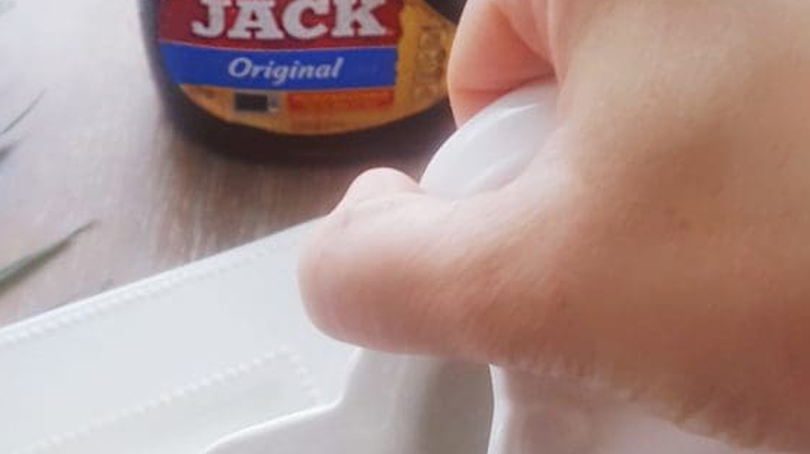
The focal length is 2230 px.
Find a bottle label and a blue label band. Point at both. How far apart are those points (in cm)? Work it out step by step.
Bottle label: at (300, 37), depth: about 67.6 cm
Blue label band: at (281, 67), depth: about 68.6 cm
Difference across the image: about 1.0 cm
Depth difference = 68.6 - 67.6 = 1.0 cm
Total distance = sqrt(difference across the image^2 + depth difference^2) = sqrt(1.0^2 + 1.0^2) = 1.4 cm
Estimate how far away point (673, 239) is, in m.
0.371
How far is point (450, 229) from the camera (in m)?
0.381
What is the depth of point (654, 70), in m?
0.376
